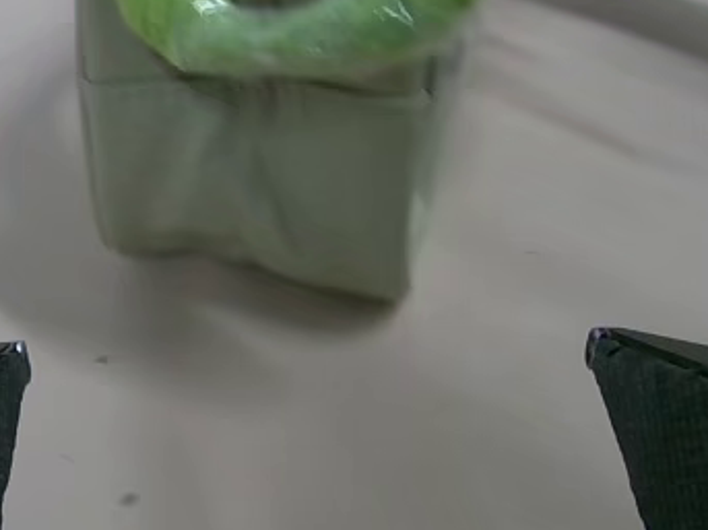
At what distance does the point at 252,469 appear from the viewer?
0.188 metres

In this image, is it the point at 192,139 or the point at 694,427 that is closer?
the point at 694,427

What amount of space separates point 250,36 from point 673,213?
17.8cm

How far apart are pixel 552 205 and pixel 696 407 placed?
0.679 ft

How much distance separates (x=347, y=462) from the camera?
0.628 ft

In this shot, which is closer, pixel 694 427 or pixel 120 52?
pixel 694 427

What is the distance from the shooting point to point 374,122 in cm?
20.2

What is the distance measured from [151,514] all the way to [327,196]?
93 mm

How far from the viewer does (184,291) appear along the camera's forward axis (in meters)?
0.239

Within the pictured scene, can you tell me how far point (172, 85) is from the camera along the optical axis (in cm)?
20.4

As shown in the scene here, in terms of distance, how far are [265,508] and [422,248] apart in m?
0.110

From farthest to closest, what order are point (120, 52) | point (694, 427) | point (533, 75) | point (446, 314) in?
point (533, 75)
point (446, 314)
point (120, 52)
point (694, 427)

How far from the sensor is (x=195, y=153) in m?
0.215

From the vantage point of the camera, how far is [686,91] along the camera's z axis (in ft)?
1.190

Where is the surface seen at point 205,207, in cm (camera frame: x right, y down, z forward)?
(-4.2, -1.6, 22.7)

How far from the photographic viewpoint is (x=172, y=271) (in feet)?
0.807

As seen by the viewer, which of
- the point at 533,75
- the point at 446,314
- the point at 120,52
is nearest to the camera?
the point at 120,52

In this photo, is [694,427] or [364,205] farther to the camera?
[364,205]

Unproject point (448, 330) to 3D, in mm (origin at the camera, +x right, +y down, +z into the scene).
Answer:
(26, 19, 232)

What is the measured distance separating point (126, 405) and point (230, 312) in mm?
44

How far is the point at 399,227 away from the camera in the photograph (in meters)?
0.221

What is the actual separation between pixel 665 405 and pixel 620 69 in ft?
1.018

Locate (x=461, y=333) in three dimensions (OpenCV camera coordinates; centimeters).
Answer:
(2.9, 1.9, 23.2)
